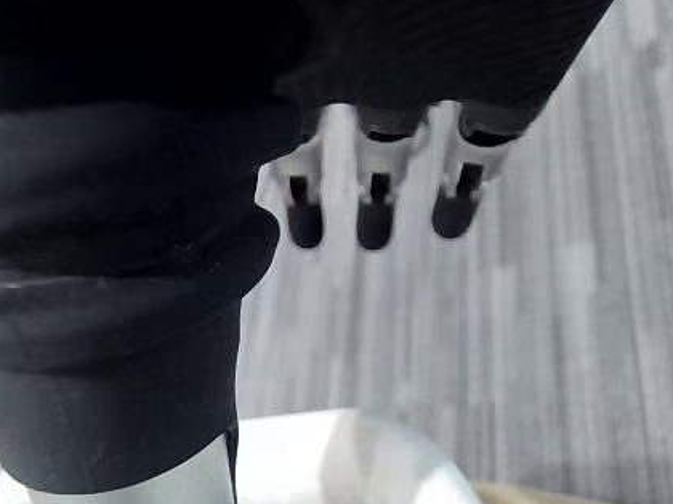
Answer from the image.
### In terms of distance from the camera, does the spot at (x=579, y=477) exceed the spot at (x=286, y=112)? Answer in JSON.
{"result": true}

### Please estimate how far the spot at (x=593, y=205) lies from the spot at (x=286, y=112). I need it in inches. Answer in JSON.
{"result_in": 26.6}

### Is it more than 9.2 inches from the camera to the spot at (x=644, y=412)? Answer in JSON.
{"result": true}

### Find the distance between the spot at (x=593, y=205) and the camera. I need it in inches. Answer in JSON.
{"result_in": 25.3}

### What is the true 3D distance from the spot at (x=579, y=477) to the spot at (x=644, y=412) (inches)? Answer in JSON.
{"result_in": 4.2}

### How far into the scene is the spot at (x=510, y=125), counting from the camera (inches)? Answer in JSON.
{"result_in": 4.3}

